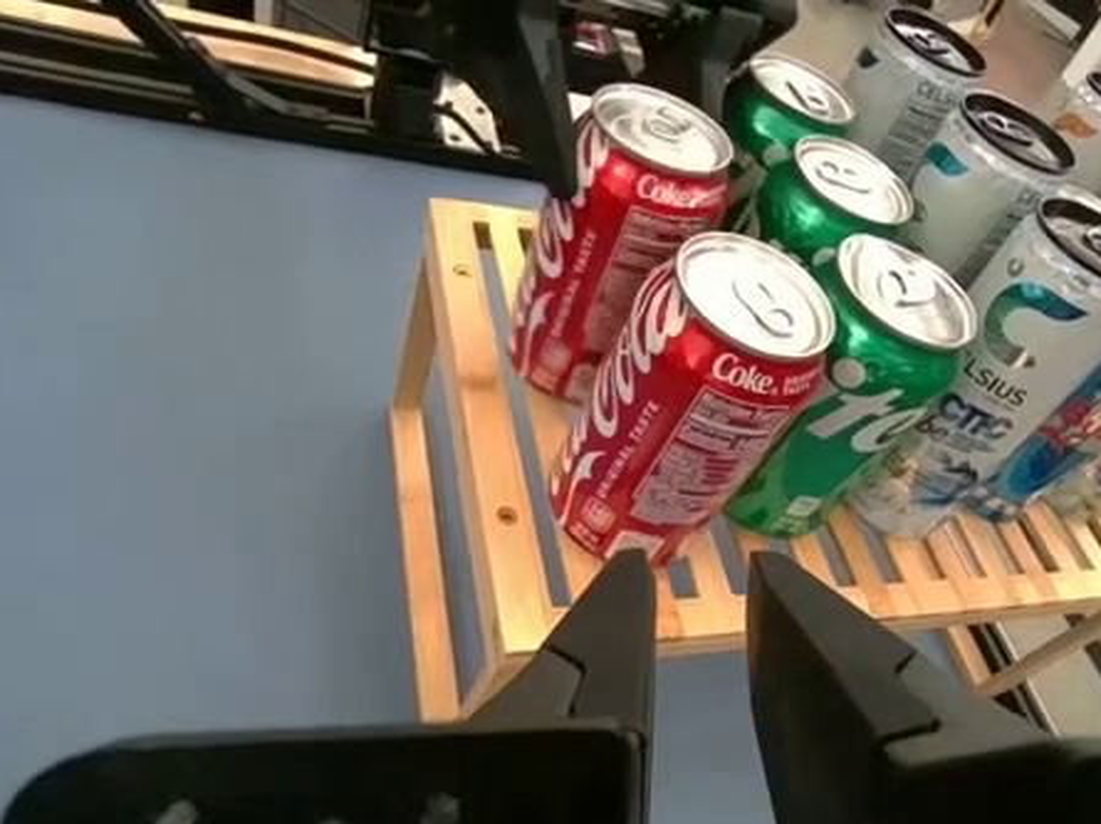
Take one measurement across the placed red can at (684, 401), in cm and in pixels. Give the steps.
Physical size ≈ 6.0 cm
Edges: (604, 361), (770, 444)
Size in the image = √((770 − 604)² + (444 − 361)²) = 186 px
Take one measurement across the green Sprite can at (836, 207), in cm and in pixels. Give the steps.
Physical size ≈ 5.7 cm
Edges: (770, 174), (898, 238)
Size in the image = √((898 − 770)² + (238 − 174)²) = 143 px
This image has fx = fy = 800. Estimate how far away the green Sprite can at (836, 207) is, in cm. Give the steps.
Depth = focal length × physical size / size in the image = 800 × 5.7 / 143 = 31.9 cm
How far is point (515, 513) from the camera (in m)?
0.315
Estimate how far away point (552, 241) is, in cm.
30.3
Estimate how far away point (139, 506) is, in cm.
42.3
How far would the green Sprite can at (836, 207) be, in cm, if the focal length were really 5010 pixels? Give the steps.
Depth = focal length × physical size / size in the image = 5010 × 5.7 / 143 = 199.7 cm
